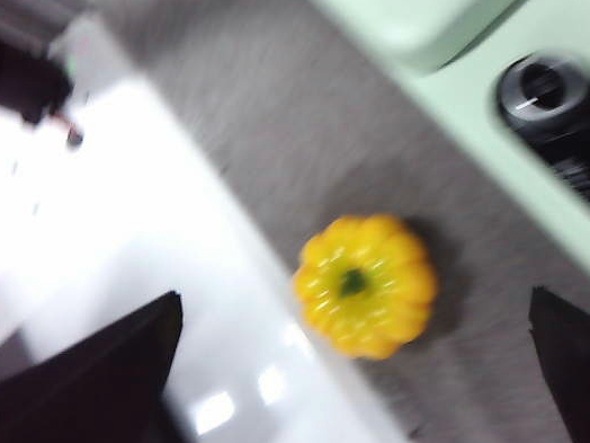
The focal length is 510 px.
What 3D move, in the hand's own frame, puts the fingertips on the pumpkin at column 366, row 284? 5 mm right; 80 mm down; 136 mm forward
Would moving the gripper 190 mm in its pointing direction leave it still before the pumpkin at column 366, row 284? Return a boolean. False
